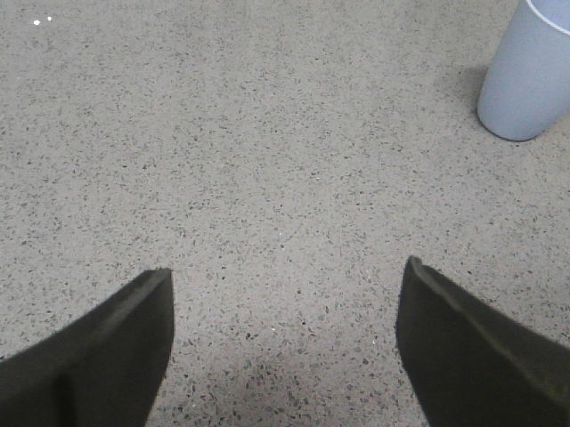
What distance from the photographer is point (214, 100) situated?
0.366 m

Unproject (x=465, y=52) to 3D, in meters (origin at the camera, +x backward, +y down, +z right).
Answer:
(-0.433, -0.139, 0.177)

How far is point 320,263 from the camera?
0.286m

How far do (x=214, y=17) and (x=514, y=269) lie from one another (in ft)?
1.135

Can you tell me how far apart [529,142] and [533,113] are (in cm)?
3.9

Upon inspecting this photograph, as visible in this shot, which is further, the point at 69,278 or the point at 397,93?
the point at 397,93

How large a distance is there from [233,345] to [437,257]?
0.146 meters

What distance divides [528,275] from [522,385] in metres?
0.257

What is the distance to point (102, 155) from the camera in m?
0.322

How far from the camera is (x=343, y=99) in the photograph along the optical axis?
14.93 inches

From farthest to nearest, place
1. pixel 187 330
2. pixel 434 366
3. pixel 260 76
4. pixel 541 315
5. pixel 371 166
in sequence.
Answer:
1. pixel 260 76
2. pixel 371 166
3. pixel 541 315
4. pixel 187 330
5. pixel 434 366

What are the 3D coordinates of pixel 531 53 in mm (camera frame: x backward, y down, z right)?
(-304, -97, 169)

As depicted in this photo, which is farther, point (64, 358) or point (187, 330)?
point (187, 330)

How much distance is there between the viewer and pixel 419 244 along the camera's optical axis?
30.1 centimetres

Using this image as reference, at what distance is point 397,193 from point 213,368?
17.7 cm

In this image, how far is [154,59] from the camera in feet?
1.277

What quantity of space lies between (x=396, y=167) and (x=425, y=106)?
8.0 centimetres

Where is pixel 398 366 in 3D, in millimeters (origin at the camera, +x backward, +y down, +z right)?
(-252, 99, 65)

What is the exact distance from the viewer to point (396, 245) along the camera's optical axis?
29.8 centimetres

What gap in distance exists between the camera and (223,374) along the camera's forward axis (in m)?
0.242

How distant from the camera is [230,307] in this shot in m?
0.264

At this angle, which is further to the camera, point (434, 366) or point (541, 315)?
point (541, 315)

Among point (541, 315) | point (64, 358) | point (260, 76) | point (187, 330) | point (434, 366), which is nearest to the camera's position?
point (64, 358)
